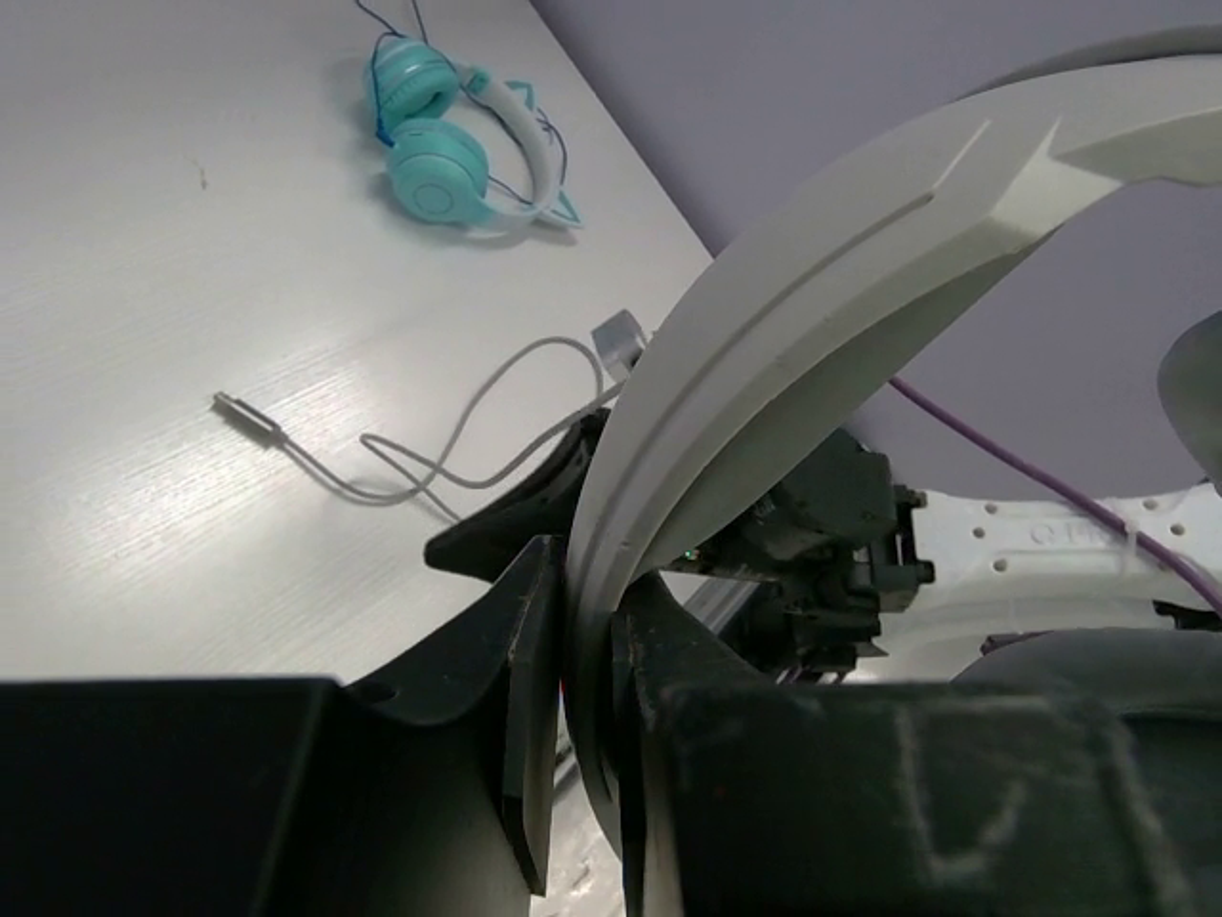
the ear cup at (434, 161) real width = 0.08 metres.
